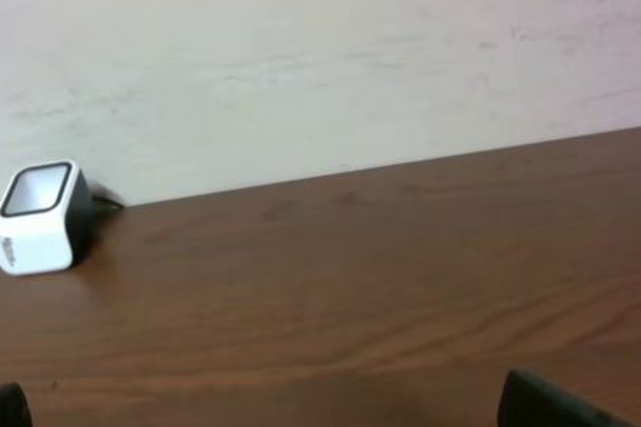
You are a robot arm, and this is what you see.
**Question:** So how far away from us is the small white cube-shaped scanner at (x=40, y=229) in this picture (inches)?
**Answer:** 18.7 inches

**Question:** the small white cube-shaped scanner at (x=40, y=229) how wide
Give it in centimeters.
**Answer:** 10.9 centimeters

